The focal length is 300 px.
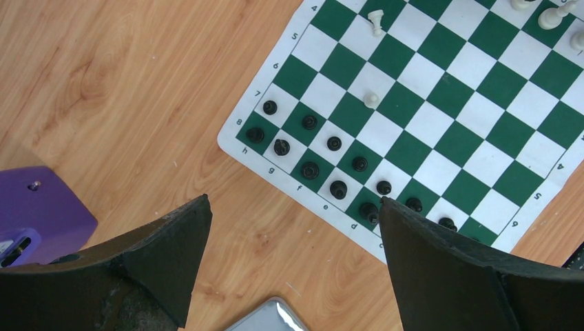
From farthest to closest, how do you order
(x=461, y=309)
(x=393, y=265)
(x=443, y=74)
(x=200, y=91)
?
(x=200, y=91)
(x=443, y=74)
(x=393, y=265)
(x=461, y=309)

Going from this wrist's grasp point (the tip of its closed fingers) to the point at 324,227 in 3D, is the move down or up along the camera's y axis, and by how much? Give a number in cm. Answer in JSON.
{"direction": "down", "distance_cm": 5.0}

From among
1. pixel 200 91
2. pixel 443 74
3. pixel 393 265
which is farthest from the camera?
pixel 200 91

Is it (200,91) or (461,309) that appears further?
(200,91)

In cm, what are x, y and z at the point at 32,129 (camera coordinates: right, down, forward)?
(-32.8, -4.8, 36.5)

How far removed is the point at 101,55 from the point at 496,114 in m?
0.449

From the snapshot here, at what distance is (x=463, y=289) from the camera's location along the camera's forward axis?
7.7cm

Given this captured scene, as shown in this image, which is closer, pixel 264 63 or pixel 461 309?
pixel 461 309

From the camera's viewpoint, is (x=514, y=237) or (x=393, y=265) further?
(x=514, y=237)

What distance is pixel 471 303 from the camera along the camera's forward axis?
0.073 metres

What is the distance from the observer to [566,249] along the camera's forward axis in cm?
31.1

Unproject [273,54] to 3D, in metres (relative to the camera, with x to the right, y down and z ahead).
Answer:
(-0.027, -0.126, 0.328)

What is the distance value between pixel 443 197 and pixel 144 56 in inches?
14.71

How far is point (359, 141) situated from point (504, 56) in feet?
0.561

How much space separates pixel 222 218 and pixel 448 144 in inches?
10.38

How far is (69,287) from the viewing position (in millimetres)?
56

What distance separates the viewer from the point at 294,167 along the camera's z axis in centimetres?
33.4

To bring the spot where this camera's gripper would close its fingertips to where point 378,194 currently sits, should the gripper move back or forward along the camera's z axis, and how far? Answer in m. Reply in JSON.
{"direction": "forward", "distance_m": 0.177}

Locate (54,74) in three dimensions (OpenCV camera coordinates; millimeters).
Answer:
(-294, -113, 357)

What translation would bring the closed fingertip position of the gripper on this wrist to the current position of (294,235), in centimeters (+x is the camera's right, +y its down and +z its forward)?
(-0.2, 5.9, 19.1)

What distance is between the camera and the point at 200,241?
0.133 meters

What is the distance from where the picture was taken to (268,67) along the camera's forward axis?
1.082 ft

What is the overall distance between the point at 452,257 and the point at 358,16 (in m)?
0.301

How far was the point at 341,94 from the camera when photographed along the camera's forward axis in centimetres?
32.4

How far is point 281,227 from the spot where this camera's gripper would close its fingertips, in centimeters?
19.9

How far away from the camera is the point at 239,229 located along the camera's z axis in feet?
1.137

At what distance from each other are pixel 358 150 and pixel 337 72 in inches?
3.43
